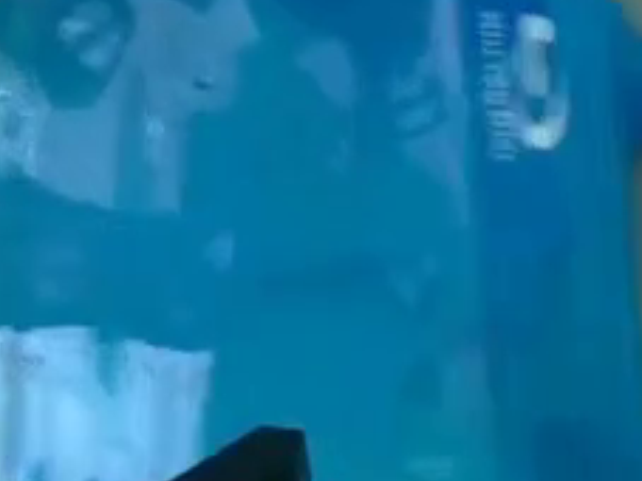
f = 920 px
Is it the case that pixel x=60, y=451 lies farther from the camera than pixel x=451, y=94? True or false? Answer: true
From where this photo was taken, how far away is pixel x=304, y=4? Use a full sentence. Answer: The depth of pixel x=304, y=4 is 150 mm.
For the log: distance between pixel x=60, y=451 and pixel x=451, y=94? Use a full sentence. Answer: Measured point to point, pixel x=60, y=451 and pixel x=451, y=94 are 117 mm apart.
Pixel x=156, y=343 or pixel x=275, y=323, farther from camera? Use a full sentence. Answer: Between pixel x=156, y=343 and pixel x=275, y=323, the more distant from the lens is pixel x=156, y=343.
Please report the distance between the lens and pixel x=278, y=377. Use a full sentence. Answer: In camera coordinates, pixel x=278, y=377 has a depth of 149 mm.
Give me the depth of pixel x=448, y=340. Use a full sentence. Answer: As far as I can tell, pixel x=448, y=340 is 123 mm from the camera.
